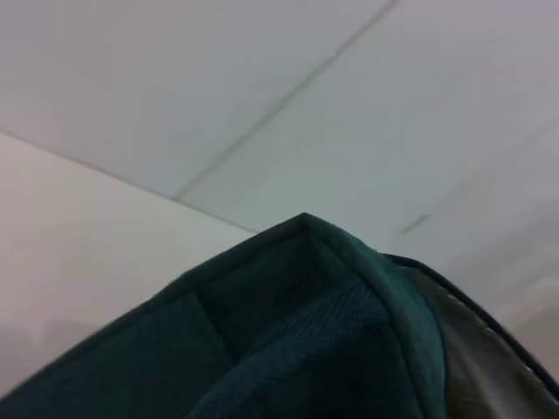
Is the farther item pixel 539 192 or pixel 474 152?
pixel 539 192

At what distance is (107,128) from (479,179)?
1.702ft

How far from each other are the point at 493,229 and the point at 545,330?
0.836m

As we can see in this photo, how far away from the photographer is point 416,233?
0.795 m

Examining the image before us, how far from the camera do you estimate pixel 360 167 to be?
59.5 cm

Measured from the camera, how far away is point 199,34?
14.97 inches

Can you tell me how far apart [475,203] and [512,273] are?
1.390ft

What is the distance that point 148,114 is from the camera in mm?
419

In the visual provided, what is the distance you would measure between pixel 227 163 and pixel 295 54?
0.125 meters

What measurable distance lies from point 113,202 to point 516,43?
1.342 ft

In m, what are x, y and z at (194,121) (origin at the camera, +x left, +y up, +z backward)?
(0.066, 0.075, -0.443)

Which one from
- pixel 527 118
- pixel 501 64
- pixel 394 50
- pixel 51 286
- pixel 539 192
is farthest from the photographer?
pixel 539 192

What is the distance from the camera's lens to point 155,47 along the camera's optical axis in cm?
37.5

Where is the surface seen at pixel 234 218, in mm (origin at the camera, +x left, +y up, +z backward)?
(43, -7, -579)

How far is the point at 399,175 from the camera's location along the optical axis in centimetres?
64.3

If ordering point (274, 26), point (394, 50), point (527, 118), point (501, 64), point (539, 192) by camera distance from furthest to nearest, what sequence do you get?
point (539, 192) → point (527, 118) → point (501, 64) → point (394, 50) → point (274, 26)

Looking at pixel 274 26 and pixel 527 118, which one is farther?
pixel 527 118

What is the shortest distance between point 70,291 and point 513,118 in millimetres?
533

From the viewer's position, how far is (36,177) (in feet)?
1.246

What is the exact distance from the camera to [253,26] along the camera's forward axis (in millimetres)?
392

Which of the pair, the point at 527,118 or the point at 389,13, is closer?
the point at 389,13

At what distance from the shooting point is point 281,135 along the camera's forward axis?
500 millimetres

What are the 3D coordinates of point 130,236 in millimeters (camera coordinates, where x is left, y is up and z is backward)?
(114, -19, -424)
